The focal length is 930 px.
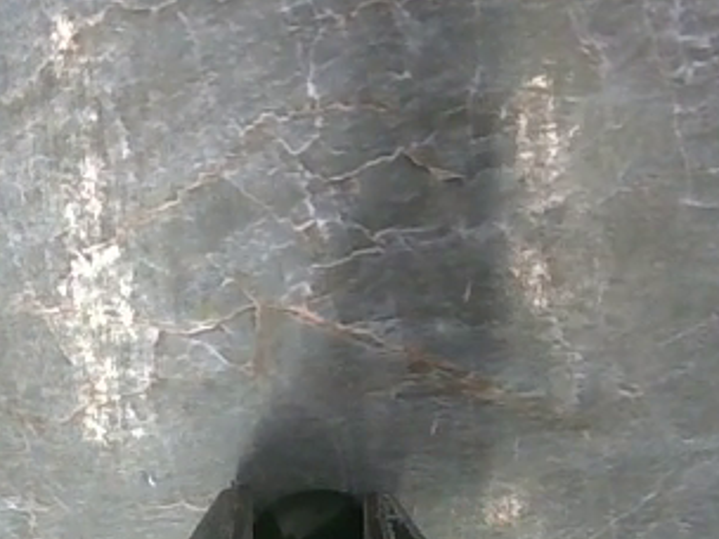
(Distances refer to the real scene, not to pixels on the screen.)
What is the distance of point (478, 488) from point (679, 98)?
0.065 m

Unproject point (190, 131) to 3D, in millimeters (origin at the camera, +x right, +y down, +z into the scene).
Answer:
(-24, -19, 131)

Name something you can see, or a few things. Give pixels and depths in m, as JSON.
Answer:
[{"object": "earbud", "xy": [306, 530], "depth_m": 0.141}]

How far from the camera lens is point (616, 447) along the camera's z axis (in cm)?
14.3

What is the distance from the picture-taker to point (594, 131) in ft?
0.425

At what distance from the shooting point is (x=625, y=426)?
142 millimetres

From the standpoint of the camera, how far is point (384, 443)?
0.145 metres

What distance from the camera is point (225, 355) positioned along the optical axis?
0.463ft

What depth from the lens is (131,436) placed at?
0.146 m

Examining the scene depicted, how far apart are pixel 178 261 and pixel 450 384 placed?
45mm

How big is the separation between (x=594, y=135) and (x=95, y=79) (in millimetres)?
69

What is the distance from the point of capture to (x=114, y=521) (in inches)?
5.92

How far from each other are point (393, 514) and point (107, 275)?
5.5 centimetres

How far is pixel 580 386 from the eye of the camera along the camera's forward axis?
0.141 meters

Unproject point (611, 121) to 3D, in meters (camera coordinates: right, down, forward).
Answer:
(0.034, -0.020, 0.129)
